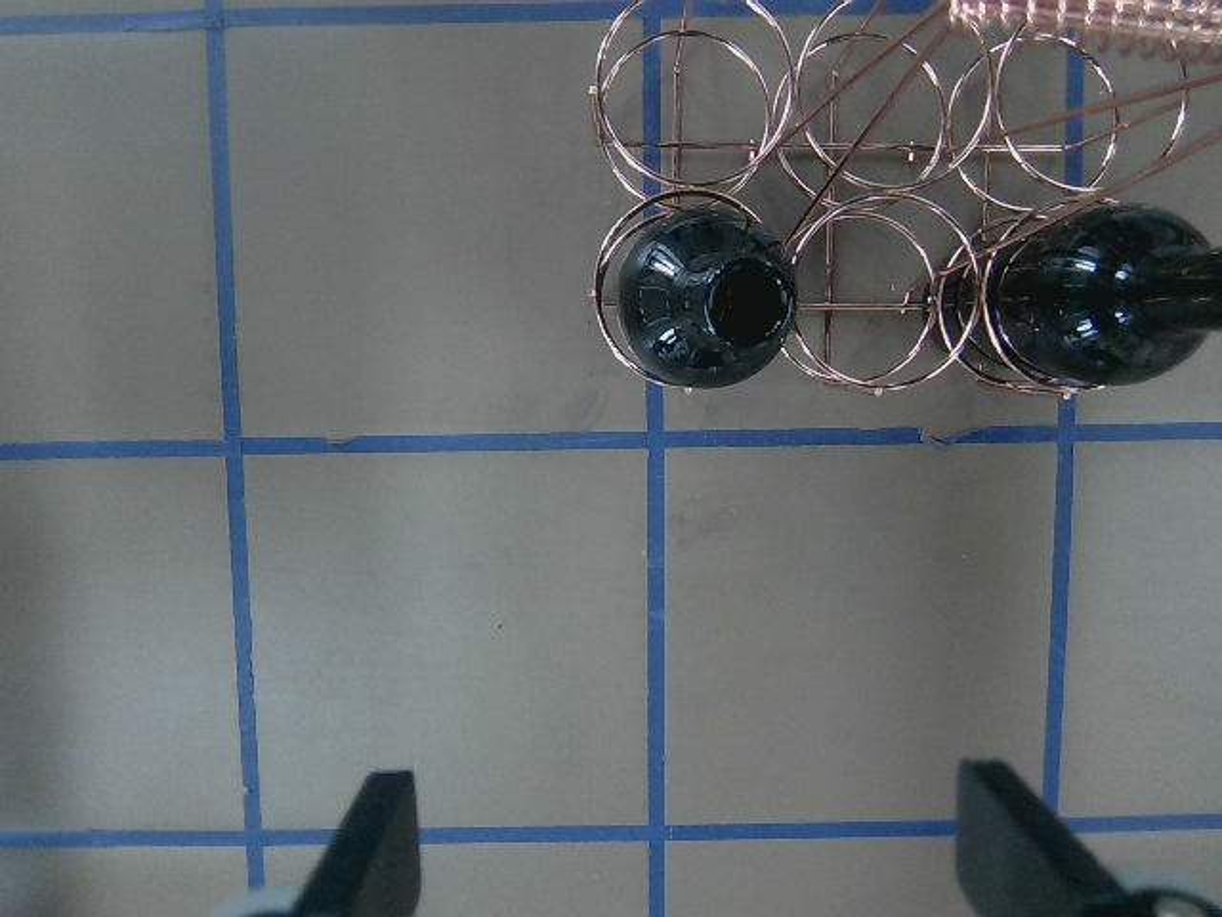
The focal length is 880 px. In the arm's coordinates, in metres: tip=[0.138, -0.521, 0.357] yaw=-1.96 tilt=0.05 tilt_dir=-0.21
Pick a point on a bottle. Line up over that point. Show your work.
Bottle: at (707, 281)
Where the gripper would land: (644, 533)
Error right in the picture ≈ 0.015 m
Error up in the picture ≈ 0.105 m
Picture right, in the arm's axes = (cos(yaw), sin(yaw)) = (cos(-1.96), sin(-1.96)) = (-0.379, -0.925)
Picture up, in the arm's axes = (-sin(yaw), cos(yaw)) = (0.925, -0.379)
Move = error right × picture right + error up × picture up = 0.015 × (-0.379, -0.925) + 0.105 × (0.925, -0.379) = (0.091, -0.054) m
New position = tip + move = (0.138, -0.521) + (0.091, -0.054) = (0.229, -0.575) m
Length of the move = √(0.091² + (-0.054)²) = 0.106 m
Lined up before the move (within 0.02 m)? 0.106 ≥ 0.02, so no
